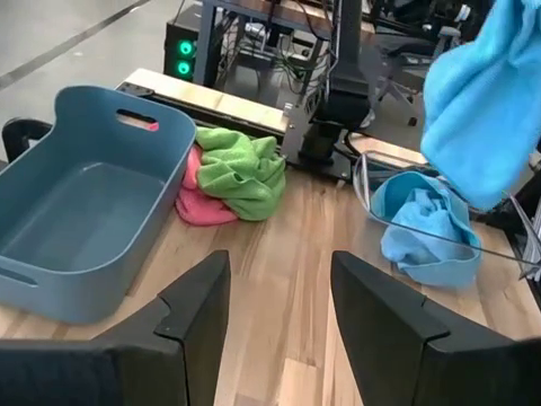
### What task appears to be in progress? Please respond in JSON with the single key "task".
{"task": "handling or sorting cloths"}

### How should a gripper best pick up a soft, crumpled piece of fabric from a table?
Pinch a raised fold gently.

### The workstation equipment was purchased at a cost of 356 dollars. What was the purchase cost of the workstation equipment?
356 dollars

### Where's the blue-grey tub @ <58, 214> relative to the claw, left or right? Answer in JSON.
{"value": "left"}

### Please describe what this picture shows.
A black two-fingered gripper is positioned over a wooden work surface holding a blue-grey plastic tub, crumpled green and pink cloths, and a container with light blue fabric, with another blue cloth hanging at the upper right.

